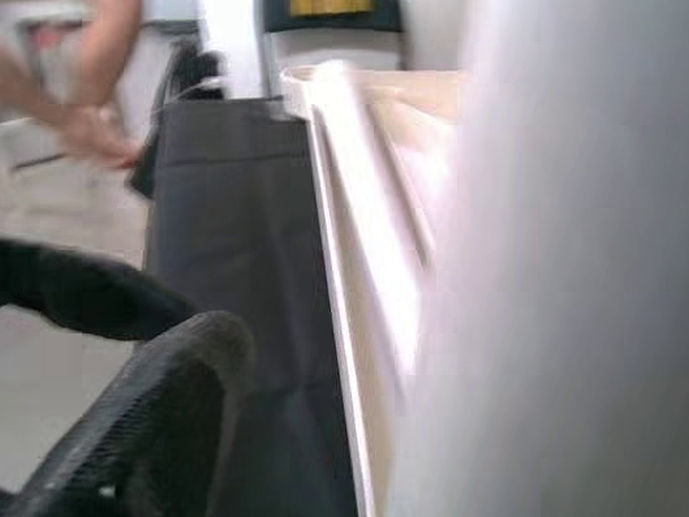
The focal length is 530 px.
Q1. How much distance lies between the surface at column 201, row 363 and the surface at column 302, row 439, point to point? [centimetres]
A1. 14.2

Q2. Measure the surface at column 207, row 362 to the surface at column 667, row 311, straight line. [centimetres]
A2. 7.8

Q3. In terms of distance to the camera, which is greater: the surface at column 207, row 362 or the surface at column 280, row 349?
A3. surface at column 280, row 349

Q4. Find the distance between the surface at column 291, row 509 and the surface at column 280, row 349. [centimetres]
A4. 7.7

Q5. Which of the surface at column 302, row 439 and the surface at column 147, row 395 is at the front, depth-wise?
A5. surface at column 147, row 395

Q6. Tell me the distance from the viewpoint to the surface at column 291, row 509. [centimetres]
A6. 18.7

